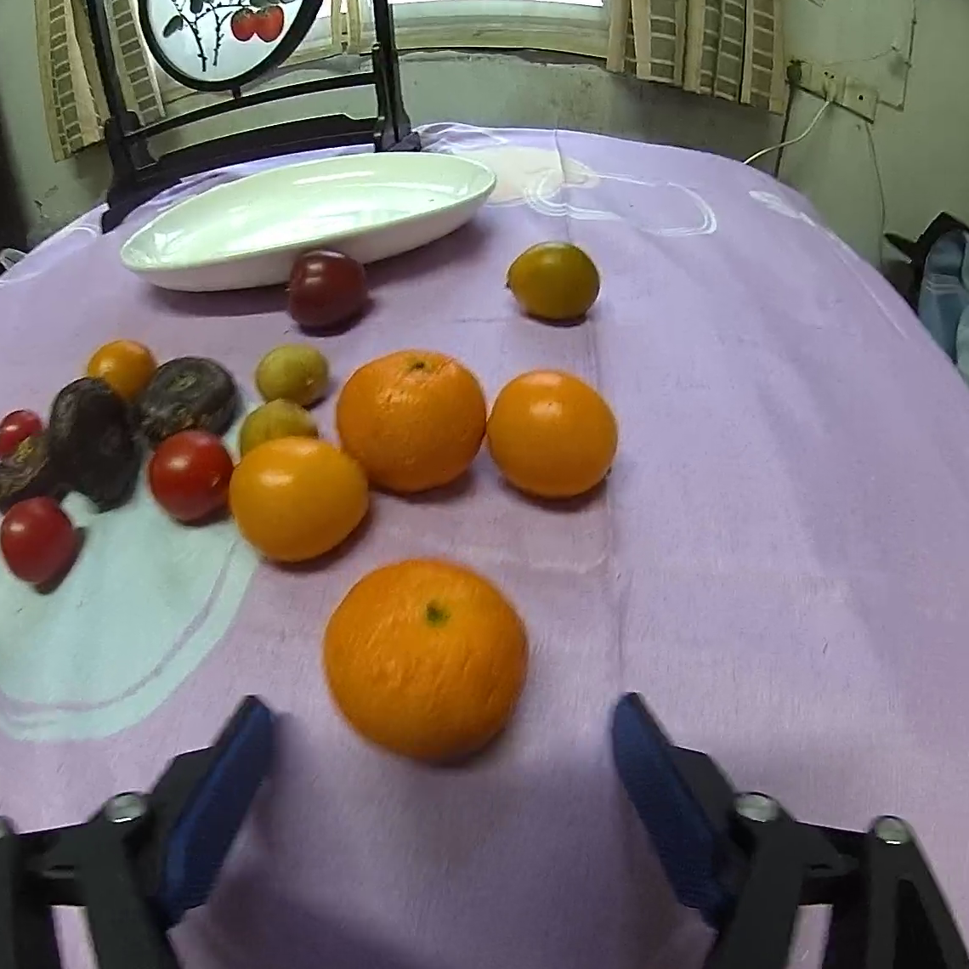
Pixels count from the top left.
Q1. If an editor dragged the two together until they overlapped, respecting occlusion by depth, which of the small orange fruit @ [424, 646] or the dark red fruit @ [330, 293] would get covered?
A. the dark red fruit B. the small orange fruit
A1. A. the dark red fruit

Q2. If detections are sorted by top-left-origin y in ascending order, which comes first, the small orange fruit @ [424, 646] or the dark red fruit @ [330, 293]?
A. the small orange fruit B. the dark red fruit
A2. B. the dark red fruit

